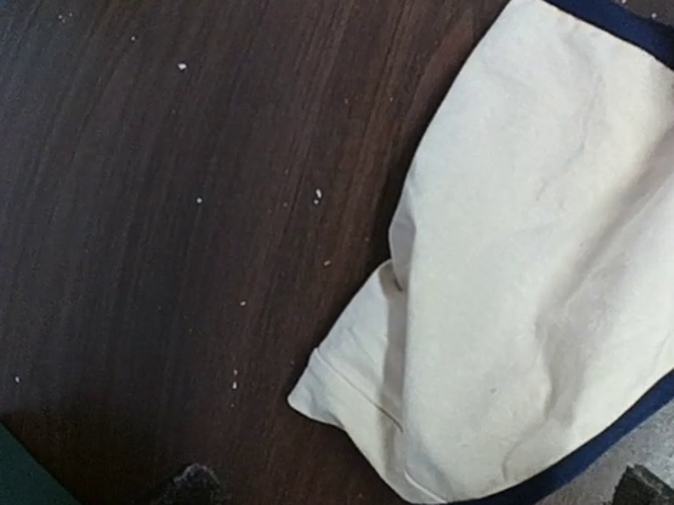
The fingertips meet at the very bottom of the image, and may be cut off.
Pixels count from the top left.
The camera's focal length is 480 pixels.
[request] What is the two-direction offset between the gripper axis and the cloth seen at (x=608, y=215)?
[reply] 2.7 inches to the right, 1.3 inches up
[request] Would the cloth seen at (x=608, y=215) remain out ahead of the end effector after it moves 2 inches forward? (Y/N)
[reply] Y
